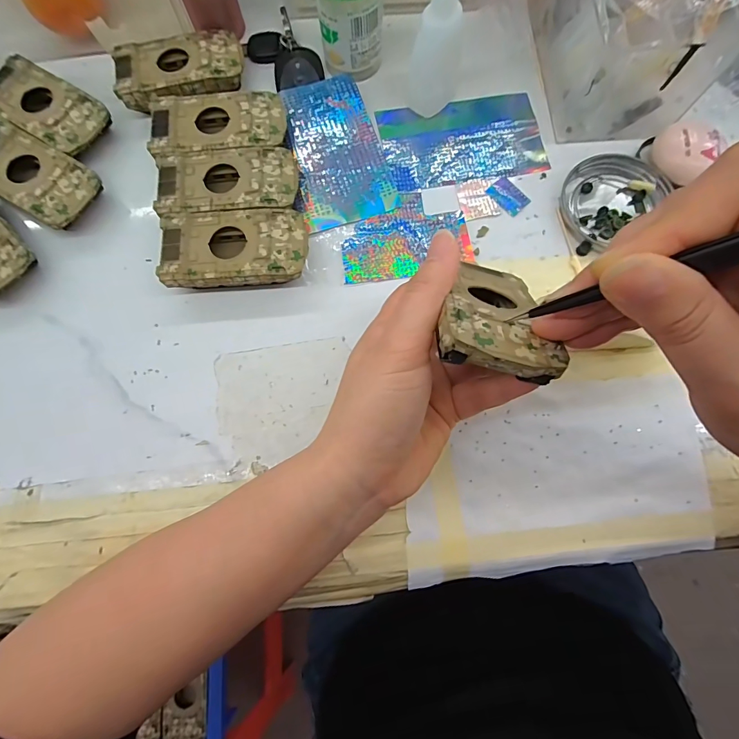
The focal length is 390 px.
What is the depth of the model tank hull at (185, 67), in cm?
31.0
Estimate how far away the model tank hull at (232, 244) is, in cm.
27.3
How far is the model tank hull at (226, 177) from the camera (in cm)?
28.4
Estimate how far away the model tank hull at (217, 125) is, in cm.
29.5
